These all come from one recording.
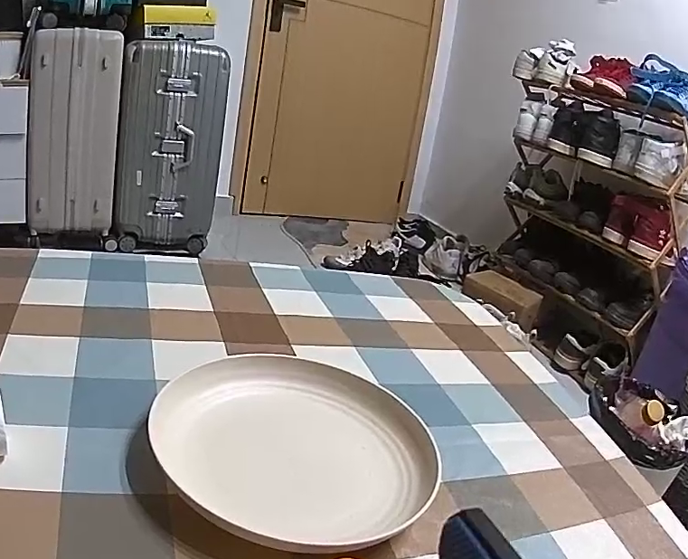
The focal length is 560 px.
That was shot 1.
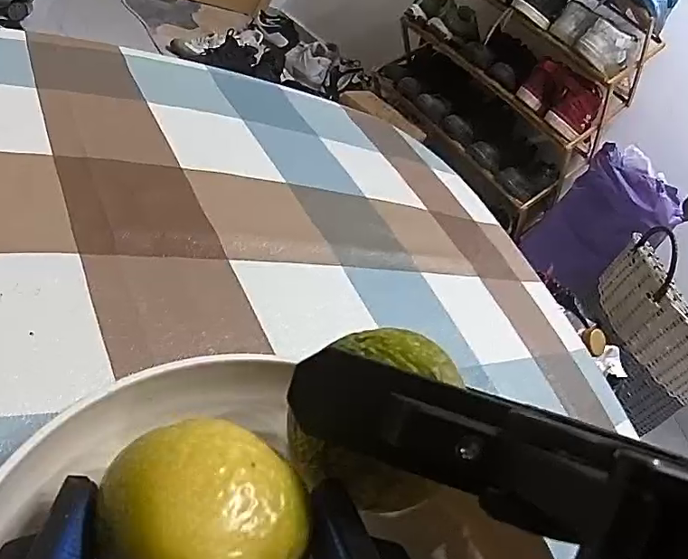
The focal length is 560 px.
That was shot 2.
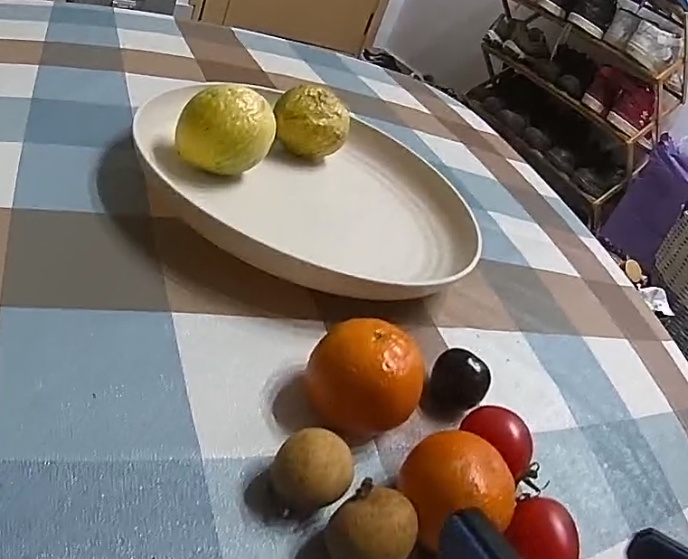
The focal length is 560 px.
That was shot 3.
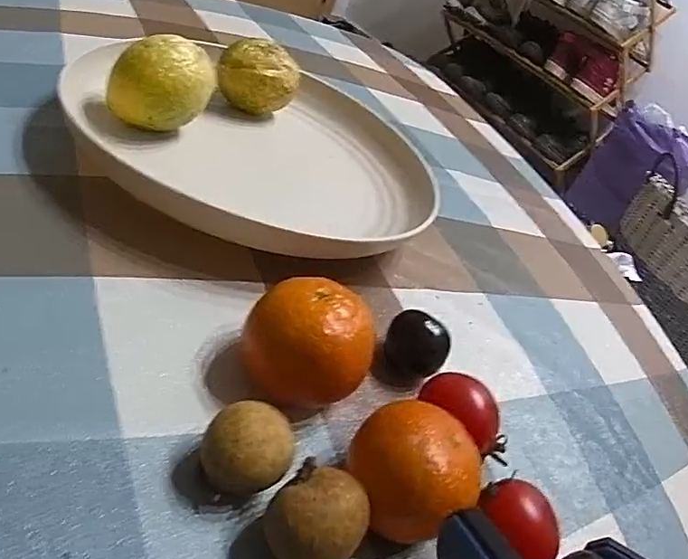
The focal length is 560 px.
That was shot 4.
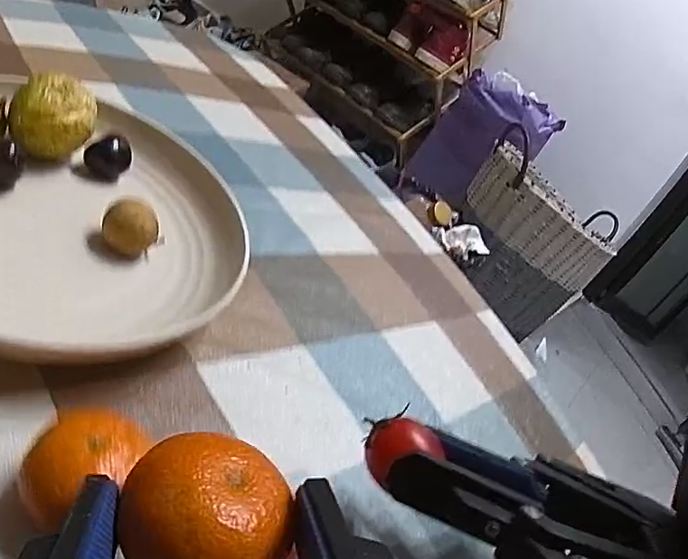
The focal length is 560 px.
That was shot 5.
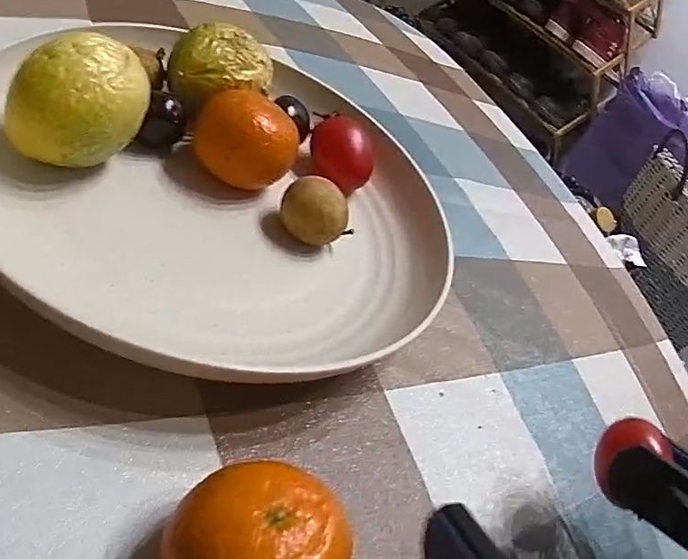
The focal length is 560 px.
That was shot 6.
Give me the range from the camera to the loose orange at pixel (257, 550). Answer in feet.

0.3ft

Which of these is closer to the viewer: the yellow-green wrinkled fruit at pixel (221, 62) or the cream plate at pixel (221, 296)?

The cream plate

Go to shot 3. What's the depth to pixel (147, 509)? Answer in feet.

0.5ft

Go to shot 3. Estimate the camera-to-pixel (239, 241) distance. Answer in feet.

0.7ft

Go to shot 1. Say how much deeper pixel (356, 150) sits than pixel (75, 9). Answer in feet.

3.8ft

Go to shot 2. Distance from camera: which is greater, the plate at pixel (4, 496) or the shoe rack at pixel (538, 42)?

The shoe rack

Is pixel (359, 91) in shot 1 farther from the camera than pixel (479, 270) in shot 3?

Yes

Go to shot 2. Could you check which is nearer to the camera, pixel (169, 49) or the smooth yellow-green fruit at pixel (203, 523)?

The smooth yellow-green fruit at pixel (203, 523)

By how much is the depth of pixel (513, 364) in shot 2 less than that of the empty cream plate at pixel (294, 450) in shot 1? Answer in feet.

0.2ft

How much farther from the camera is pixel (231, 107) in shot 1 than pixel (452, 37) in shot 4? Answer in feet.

1.2ft

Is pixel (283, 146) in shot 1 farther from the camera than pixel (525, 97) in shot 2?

Yes

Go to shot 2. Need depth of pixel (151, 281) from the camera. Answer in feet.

0.6ft

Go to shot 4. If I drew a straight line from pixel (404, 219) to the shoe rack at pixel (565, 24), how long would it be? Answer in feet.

5.4ft

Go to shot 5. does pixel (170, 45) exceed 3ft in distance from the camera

No

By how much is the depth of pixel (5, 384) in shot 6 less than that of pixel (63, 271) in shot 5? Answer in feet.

0.3ft

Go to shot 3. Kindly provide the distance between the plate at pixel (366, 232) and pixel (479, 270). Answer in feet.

0.3ft

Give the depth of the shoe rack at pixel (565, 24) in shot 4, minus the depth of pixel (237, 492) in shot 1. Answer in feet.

4.0ft

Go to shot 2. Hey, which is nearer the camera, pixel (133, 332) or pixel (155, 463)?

Pixel (155, 463)

